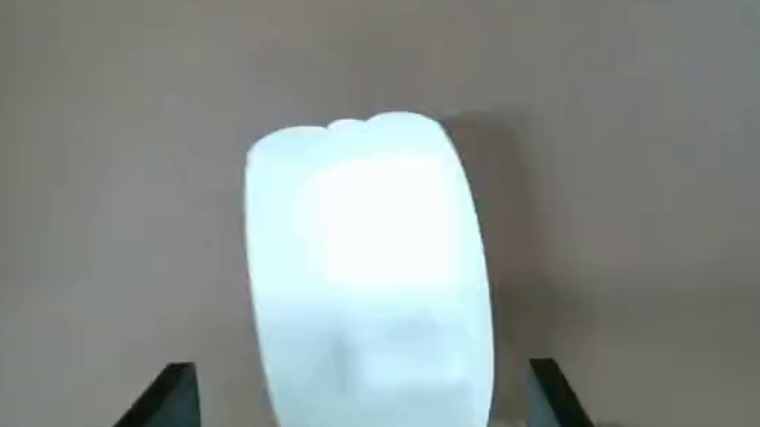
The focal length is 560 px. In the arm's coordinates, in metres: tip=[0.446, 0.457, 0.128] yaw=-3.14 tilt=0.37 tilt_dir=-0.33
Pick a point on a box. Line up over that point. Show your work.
Box: at (368, 283)
Where the gripper would land: (456, 292)
Offset right in the picture ≈ -0.042 m
Offset up in the picture ≈ 0.002 m
Picture right, in the arm's axes = (cos(yaw), sin(yaw)) = (cos(-3.14), sin(-3.14)) = (-1.000, -0.002)
Picture up, in the arm's axes = (-sin(yaw), cos(yaw)) = (0.002, -1.000)
Move = offset right × picture right + offset up × picture up = -0.042 × (-1.000, -0.002) + 0.002 × (0.002, -1.000) = (0.042, -0.002) m
New position = tip + move = (0.446, 0.457) + (0.042, -0.002) = (0.488, 0.455) m
Distance to move = √(0.042² + (-0.002)²) = 0.042 m
Lined up already (within 0.02 m)? 0.042 ≥ 0.02, so no
